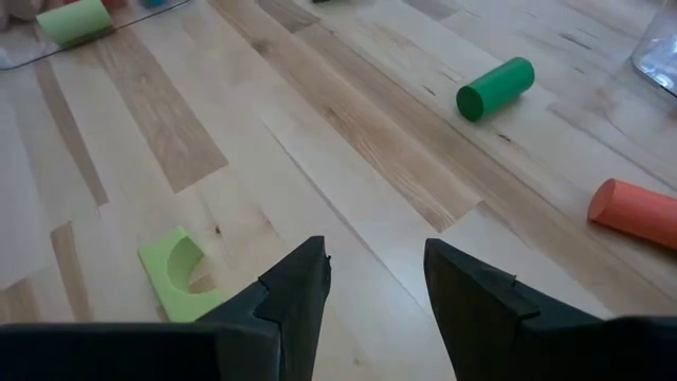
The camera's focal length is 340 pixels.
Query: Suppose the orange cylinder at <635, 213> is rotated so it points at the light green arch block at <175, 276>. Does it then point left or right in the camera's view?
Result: left
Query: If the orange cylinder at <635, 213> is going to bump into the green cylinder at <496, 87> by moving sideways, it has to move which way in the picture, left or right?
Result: left
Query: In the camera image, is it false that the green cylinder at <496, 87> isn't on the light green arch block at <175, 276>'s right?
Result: yes
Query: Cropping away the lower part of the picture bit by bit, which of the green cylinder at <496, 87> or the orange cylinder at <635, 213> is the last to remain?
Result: the green cylinder
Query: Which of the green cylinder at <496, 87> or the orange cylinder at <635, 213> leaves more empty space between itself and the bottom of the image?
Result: the green cylinder
